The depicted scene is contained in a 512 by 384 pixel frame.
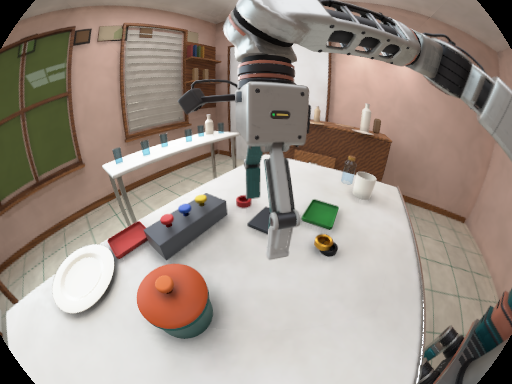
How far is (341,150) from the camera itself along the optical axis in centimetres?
168.2

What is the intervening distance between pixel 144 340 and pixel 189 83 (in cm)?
302.5

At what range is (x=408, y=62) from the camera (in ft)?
0.46

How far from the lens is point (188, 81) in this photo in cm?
220.7

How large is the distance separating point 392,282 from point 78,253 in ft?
2.81

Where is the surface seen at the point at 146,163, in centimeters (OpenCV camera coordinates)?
(-75.8, -19.7, 104.9)

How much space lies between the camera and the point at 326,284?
0.32m

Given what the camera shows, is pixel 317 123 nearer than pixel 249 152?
No

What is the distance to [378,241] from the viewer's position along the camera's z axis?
422mm

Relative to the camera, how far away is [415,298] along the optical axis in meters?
0.24

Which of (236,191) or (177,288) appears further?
(236,191)

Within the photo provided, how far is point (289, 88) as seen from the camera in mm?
136

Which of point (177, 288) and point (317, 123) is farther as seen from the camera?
point (317, 123)

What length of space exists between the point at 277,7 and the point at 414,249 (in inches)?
25.52

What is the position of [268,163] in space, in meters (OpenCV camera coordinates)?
(0.012, -0.027, 0.168)

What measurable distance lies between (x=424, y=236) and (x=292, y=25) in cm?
233.8

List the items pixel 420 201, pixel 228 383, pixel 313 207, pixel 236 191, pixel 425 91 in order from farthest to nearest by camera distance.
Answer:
1. pixel 420 201
2. pixel 425 91
3. pixel 236 191
4. pixel 313 207
5. pixel 228 383

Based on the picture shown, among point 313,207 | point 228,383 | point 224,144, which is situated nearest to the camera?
point 228,383

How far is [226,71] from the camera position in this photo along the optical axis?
8.889 ft

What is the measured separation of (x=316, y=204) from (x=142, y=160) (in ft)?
3.83

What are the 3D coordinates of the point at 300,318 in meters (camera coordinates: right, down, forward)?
(0.082, 0.233, 0.259)

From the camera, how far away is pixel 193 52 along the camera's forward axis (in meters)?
2.04

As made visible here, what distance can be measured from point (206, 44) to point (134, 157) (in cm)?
276.0
